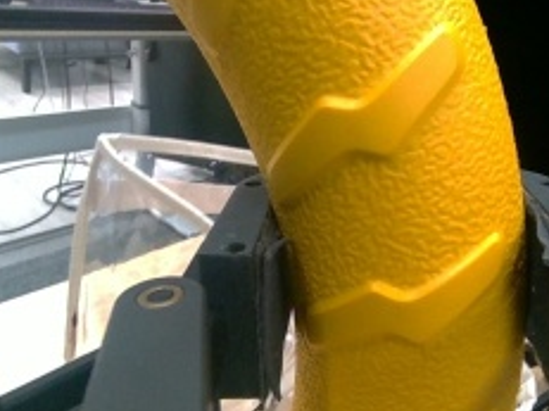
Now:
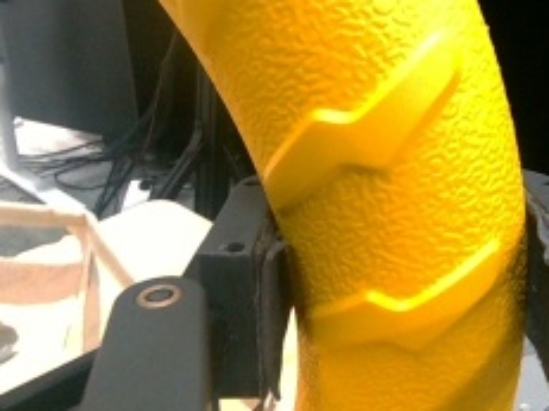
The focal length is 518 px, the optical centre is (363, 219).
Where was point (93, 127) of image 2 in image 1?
hidden
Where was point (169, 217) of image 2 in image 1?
hidden
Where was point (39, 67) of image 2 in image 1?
[171, 114]
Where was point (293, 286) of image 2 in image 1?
on the gripper
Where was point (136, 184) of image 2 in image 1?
hidden
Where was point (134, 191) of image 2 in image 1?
hidden
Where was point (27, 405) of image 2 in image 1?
on the gripper
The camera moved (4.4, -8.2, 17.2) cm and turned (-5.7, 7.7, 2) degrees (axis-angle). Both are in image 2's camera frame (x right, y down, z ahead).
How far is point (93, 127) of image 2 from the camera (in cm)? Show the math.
Same point in image 1: hidden, so can't triangulate
Depth by eye ≈ 186.4 cm
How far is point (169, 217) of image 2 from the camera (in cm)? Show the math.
Same point in image 1: hidden, so can't triangulate
Depth by eye ≈ 59.1 cm
